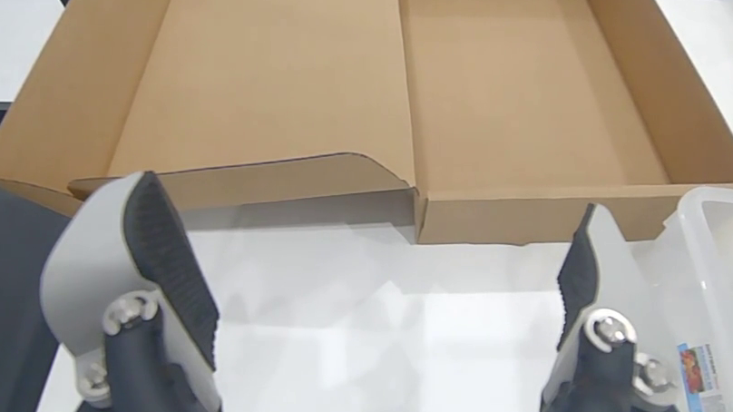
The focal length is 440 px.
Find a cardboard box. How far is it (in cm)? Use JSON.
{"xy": [244, 44], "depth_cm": 34.2}
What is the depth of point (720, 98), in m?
0.381
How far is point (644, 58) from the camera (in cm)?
35.2
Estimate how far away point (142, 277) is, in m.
0.087
